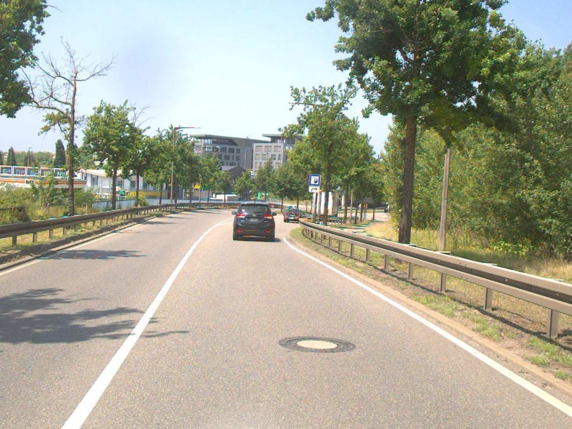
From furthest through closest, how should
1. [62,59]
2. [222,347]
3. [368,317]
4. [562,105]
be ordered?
1. [62,59]
2. [562,105]
3. [368,317]
4. [222,347]

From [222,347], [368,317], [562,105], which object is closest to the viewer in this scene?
[222,347]

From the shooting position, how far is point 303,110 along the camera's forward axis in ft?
92.3

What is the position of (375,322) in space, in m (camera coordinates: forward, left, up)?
(8.89, -1.17, -1.35)

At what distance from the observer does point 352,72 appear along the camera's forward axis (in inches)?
688

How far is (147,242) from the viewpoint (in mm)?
23862

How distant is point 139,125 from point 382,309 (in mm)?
33376

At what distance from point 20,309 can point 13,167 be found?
70749mm

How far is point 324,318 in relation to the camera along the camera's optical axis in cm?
906

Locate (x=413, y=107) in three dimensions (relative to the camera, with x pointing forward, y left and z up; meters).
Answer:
(15.33, -2.91, 2.32)

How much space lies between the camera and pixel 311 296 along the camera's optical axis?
11190 mm

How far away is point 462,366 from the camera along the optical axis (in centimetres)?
660

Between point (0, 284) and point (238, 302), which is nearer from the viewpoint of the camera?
point (238, 302)

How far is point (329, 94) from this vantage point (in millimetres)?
28584

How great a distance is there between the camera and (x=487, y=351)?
7261 millimetres

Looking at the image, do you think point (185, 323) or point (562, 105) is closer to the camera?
point (185, 323)

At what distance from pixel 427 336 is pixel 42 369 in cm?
433

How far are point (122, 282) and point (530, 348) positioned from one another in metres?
7.70

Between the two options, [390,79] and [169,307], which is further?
[390,79]

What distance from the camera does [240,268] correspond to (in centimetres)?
1580

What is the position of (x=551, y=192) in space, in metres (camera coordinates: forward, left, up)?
(20.95, -8.17, 0.64)

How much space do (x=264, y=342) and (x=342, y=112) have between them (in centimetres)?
2168

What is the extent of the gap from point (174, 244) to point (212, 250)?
9.50ft
